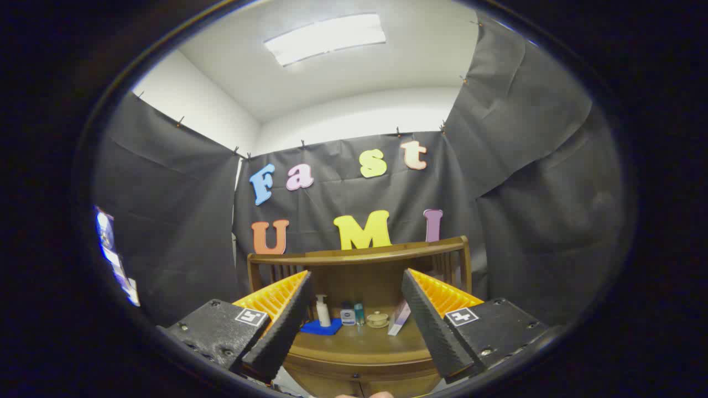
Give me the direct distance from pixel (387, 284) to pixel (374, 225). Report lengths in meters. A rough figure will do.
0.45 metres
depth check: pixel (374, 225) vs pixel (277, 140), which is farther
pixel (277, 140)
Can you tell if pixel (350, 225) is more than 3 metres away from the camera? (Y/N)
N
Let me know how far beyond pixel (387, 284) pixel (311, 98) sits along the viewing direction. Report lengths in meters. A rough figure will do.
1.41 metres
